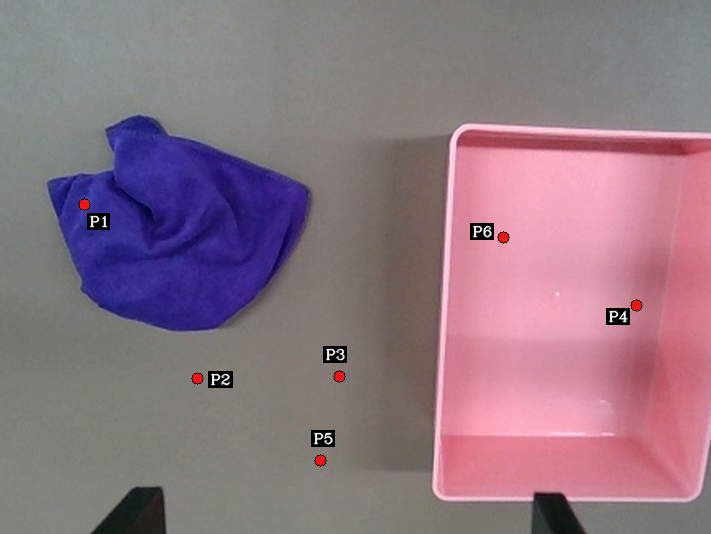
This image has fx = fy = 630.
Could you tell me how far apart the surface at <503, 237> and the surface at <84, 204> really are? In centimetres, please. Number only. 37.6
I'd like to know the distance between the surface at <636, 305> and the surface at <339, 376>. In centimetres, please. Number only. 30.0
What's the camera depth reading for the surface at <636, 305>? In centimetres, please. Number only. 59.1
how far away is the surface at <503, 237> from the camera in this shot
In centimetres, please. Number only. 58.1
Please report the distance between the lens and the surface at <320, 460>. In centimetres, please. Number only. 64.4
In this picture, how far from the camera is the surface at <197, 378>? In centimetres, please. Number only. 62.7
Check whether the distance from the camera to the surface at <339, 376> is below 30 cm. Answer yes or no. no
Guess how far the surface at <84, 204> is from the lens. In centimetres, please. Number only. 55.6
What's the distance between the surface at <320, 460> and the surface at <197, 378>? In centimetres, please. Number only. 15.0
